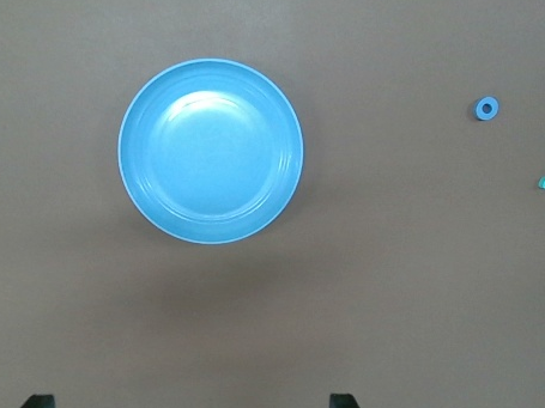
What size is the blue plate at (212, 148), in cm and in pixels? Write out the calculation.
True span ≈ 19.6 cm
Opposite edges: (210, 59), (210, 243)
Apparent span = 243 - 59 = 184 px
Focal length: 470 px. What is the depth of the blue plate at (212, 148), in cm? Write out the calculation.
Distance from the camera = focal length · true span / apparent span = 470 · 19.6 / 184 = 50.1 cm
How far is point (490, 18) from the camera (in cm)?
49.1
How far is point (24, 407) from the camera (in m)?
0.143
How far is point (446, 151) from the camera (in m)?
0.525
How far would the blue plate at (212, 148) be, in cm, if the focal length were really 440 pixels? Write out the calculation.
Distance from the camera = focal length · true span / apparent span = 440 · 19.6 / 184 = 46.9 cm
